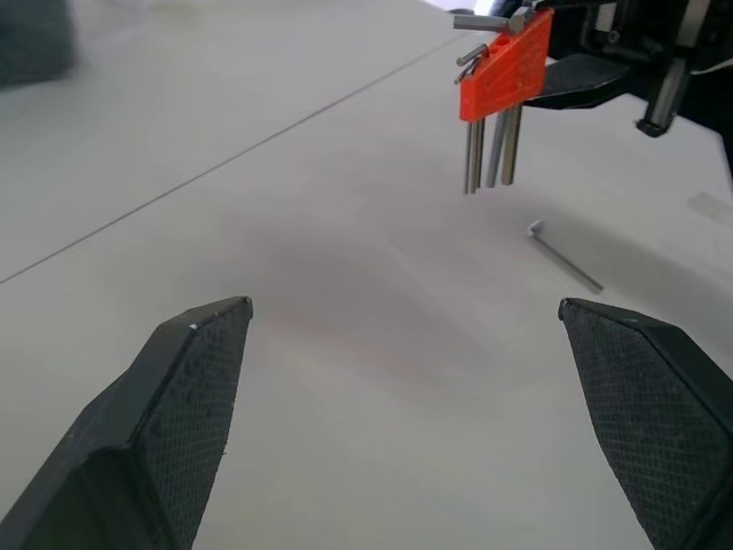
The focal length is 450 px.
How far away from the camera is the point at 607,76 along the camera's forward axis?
179 mm

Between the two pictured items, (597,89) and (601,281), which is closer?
(597,89)

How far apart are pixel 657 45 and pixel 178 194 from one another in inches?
9.92

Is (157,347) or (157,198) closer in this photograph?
(157,347)

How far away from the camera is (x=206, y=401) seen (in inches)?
2.88

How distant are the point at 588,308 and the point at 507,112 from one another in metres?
0.09

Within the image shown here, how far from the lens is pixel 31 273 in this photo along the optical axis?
21.1 centimetres

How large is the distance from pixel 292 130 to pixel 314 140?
1.9 centimetres

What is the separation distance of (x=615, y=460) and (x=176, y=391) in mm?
75

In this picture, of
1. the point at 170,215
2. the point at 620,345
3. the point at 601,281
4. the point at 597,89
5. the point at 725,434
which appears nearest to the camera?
the point at 725,434

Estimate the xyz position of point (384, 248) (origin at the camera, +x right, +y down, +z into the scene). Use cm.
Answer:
(1.0, -1.7, 27.8)

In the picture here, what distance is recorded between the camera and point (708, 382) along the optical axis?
63mm

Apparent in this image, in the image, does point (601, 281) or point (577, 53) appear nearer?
point (577, 53)

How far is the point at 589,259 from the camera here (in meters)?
0.33

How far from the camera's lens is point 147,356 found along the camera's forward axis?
0.07 meters

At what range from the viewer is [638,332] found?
7.4 centimetres

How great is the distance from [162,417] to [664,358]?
74mm

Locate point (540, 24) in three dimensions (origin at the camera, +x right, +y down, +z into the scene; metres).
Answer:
(0.054, -0.079, 0.139)

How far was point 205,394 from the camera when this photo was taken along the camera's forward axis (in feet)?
0.24

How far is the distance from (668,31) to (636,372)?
167mm

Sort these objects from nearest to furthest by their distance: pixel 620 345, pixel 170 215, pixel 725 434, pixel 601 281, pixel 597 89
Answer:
pixel 725 434, pixel 620 345, pixel 597 89, pixel 170 215, pixel 601 281

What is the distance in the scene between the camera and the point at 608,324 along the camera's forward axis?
0.08 m

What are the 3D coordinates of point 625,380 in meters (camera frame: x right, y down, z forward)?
(0.045, 0.018, 0.077)
